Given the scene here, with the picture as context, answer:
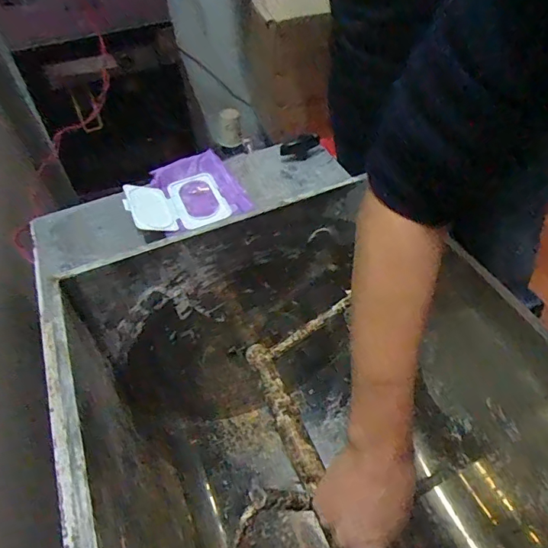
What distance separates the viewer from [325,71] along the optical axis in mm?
1219

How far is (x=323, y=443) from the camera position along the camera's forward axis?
2.399 feet

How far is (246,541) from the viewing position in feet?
2.073

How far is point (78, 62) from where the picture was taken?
0.848 metres

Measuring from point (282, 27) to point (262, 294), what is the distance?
709 millimetres

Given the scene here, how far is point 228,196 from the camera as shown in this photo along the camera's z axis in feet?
1.898

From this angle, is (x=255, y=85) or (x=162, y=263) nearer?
(x=162, y=263)

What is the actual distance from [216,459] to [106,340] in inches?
11.91

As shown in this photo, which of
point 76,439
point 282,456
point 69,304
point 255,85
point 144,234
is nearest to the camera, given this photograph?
point 76,439

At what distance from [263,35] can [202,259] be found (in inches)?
28.95

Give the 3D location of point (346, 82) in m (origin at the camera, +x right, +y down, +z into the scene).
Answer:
(0.096, -0.252, 0.597)

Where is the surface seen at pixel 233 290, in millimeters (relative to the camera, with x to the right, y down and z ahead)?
(-50, 20, 555)

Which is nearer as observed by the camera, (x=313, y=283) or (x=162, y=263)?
(x=162, y=263)

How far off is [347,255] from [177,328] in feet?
0.789

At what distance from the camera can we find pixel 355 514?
0.384 meters

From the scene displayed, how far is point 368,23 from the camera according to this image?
0.576 metres

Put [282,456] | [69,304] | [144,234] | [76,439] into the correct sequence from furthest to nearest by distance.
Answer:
[282,456] > [144,234] > [69,304] > [76,439]

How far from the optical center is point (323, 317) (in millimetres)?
621

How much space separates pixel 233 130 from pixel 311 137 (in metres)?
0.699

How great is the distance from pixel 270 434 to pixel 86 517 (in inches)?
19.44

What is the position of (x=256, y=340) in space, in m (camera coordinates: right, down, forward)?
(-0.025, 0.094, 0.648)

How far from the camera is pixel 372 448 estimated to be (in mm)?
390

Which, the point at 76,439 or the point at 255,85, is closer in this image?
the point at 76,439
